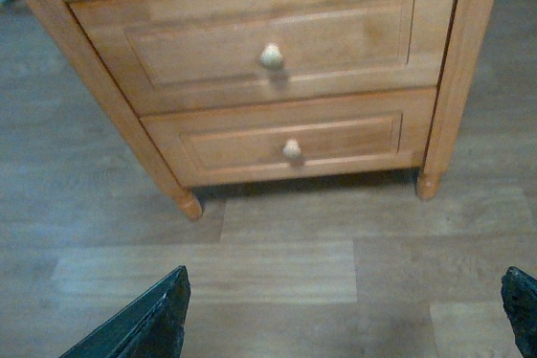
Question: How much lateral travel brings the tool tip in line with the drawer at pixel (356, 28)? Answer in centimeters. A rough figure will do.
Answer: right: 4 centimeters

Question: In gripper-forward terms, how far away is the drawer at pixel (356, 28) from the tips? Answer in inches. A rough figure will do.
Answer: about 13 inches

